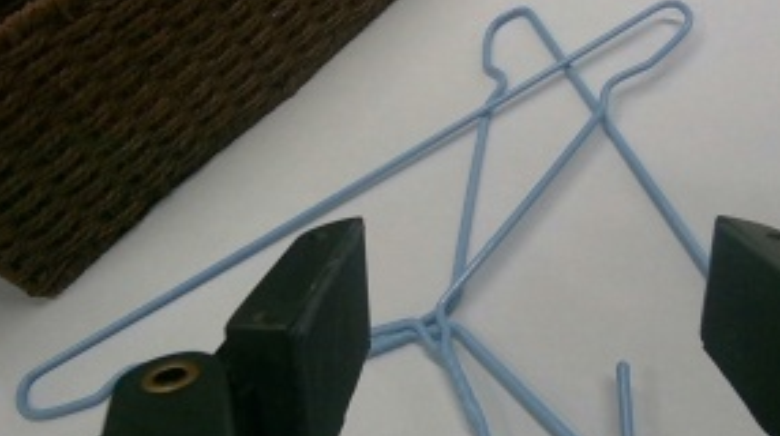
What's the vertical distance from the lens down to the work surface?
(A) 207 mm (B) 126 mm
A
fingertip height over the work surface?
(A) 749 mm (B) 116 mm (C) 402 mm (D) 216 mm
B
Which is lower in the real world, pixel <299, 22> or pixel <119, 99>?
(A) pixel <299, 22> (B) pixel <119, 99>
A
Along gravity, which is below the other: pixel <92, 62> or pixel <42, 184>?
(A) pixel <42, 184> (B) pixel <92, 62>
A
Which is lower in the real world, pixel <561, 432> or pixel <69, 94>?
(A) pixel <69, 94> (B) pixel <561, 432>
B
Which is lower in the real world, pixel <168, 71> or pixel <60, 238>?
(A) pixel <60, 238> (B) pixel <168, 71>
A
